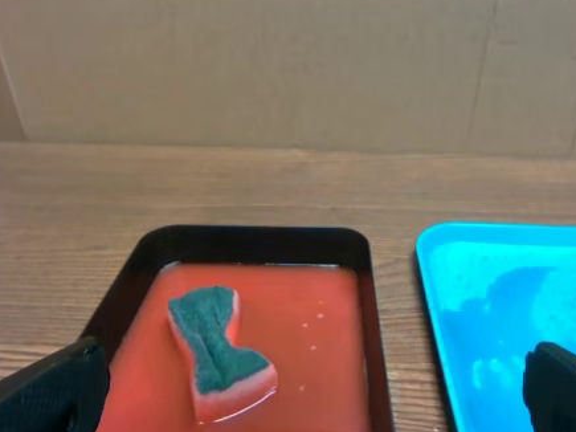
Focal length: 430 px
Work out how far the spot at pixel x=126, y=284 is from the camera's viewpoint.
a: 0.327 m b: 0.616 m c: 2.181 m d: 1.159 m
Answer:
a
Say the depth of the spot at pixel x=413, y=175.
a: 0.972 m b: 0.544 m
Answer:
b
Which sits further from the lens, the spot at pixel x=514, y=298 or the spot at pixel x=142, y=137?
a: the spot at pixel x=514, y=298 b: the spot at pixel x=142, y=137
Answer:
b
What is the distance between the camera and the spot at pixel x=446, y=158?
a: 0.591 m b: 0.312 m
Answer:
a
How far from the camera would you say the spot at pixel x=126, y=407 is?
a: 0.137 m b: 0.272 m
Answer:
b
depth from camera for the spot at pixel x=208, y=236
a: 0.189 m b: 0.376 m
Answer:
b
need distance the spot at pixel x=413, y=175 to the spot at pixel x=514, y=298
a: 0.103 m b: 0.239 m c: 0.067 m d: 0.157 m
Answer:
b
Measure the spot at pixel x=126, y=407 to the spot at pixel x=126, y=284, straight line.
a: 0.153 m b: 0.030 m c: 0.052 m d: 0.089 m
Answer:
d
